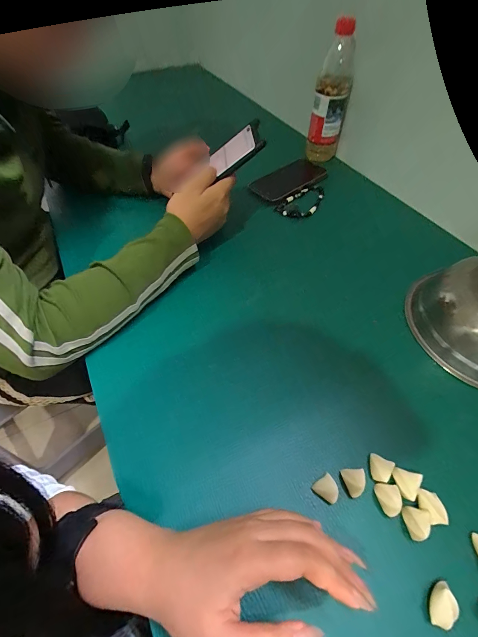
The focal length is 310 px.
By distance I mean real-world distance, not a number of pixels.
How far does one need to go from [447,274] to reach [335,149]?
401mm

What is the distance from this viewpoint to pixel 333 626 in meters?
0.240

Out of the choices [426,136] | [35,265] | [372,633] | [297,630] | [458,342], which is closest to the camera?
[297,630]

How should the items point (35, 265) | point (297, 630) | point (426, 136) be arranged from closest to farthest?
1. point (297, 630)
2. point (35, 265)
3. point (426, 136)

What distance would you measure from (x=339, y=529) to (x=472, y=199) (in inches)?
45.25

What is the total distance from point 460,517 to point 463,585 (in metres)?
0.049

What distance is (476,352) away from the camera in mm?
378

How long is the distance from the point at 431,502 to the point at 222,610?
0.201 metres

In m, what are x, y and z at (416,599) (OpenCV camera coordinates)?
(0.143, 0.226, 0.247)

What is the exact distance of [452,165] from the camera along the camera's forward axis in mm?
988

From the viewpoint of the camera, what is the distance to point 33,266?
51.5cm

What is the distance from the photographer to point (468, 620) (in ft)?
0.779

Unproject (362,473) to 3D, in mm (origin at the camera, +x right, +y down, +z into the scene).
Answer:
(120, 150, 297)

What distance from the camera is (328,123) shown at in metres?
0.604

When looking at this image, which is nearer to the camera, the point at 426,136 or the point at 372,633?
the point at 372,633

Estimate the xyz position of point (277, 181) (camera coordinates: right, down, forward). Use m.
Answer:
(0.079, -0.281, 0.628)

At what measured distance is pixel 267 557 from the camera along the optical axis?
20.5cm

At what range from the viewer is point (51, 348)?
341mm

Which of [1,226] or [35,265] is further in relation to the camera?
[35,265]

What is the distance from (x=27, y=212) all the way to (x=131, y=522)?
1.437 feet

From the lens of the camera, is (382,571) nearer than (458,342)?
Yes

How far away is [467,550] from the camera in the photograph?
0.263m

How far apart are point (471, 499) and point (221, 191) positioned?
447 millimetres
